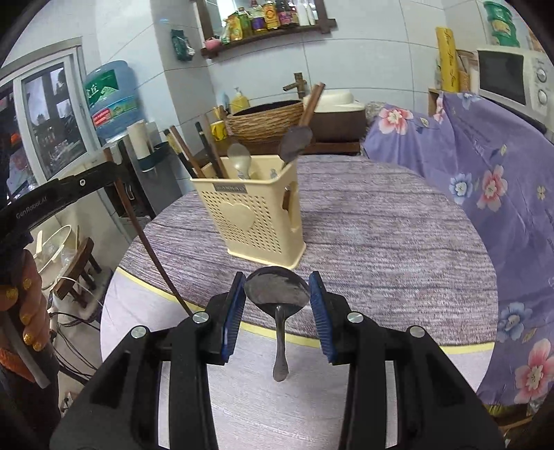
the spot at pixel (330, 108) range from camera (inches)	24.9
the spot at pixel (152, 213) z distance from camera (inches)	37.4
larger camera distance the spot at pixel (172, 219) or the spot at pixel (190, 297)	spot at pixel (172, 219)
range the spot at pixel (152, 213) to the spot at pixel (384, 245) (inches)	40.7
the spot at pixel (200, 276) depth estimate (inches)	13.4
